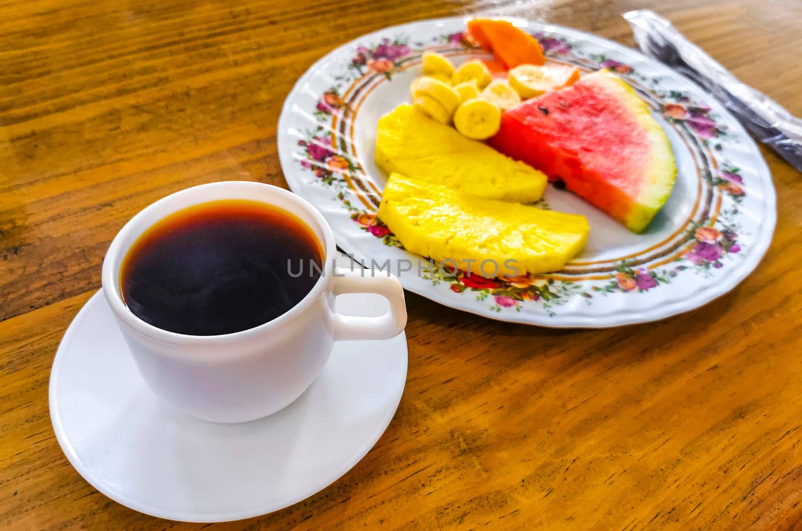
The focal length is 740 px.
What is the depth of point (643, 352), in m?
0.322
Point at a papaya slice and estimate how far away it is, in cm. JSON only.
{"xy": [507, 42], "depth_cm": 49.0}
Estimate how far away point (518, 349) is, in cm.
31.9
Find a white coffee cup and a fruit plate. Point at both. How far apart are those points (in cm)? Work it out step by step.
White coffee cup: at (261, 347), depth: about 23.8 cm
Fruit plate: at (611, 255), depth: about 36.6 cm
Offset across the image: about 15.3 cm
Depth offset = 36.6 - 23.8 = 12.8 cm
Total distance = sqrt(offset across the image^2 + depth offset^2) = sqrt(15.3^2 + 12.8^2) = 19.9 cm
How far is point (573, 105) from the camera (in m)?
0.458
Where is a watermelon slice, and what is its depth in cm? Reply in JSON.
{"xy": [595, 145], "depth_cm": 43.9}
